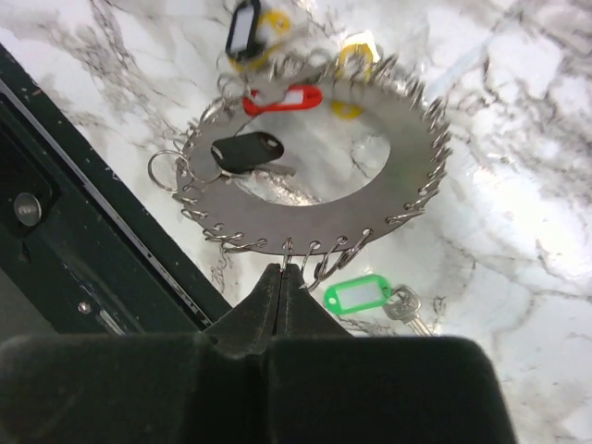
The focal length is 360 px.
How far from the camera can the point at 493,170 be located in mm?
223

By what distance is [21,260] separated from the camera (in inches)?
13.21

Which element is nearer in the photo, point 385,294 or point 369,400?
point 369,400

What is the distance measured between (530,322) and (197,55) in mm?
293

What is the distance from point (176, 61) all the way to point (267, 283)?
221 millimetres

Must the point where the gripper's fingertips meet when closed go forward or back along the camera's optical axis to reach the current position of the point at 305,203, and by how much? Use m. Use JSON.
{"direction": "forward", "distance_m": 0.110}

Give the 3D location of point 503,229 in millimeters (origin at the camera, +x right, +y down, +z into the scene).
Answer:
(129, 4, 227)

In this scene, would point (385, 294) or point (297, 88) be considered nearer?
point (297, 88)

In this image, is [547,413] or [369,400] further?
[547,413]

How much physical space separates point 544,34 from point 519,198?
0.094 meters

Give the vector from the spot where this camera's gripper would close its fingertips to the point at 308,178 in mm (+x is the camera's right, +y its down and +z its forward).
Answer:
(13, -51, 107)

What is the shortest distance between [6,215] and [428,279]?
1.213 ft

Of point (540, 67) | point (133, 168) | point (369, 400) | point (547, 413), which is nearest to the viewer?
point (369, 400)

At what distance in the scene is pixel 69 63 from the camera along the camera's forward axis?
0.293 metres

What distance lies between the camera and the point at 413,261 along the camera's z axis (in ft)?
0.805

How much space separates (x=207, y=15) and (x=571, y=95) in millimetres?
239

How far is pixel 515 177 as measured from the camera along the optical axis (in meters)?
0.221

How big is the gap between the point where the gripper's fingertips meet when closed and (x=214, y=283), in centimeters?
15.7

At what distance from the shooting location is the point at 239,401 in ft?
0.168

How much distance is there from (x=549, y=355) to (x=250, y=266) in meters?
0.212

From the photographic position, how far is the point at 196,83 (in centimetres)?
26.7

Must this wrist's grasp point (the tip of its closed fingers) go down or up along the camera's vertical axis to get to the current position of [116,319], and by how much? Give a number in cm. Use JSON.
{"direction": "down", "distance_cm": 6.6}

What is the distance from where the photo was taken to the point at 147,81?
0.277 meters

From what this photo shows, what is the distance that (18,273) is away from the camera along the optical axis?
1.128 feet

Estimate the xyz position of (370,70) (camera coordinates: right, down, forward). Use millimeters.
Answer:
(44, -93, 219)

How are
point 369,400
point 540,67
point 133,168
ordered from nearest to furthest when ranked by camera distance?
point 369,400
point 540,67
point 133,168

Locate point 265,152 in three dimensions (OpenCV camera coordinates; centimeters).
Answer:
(-2.0, -4.2, 21.5)
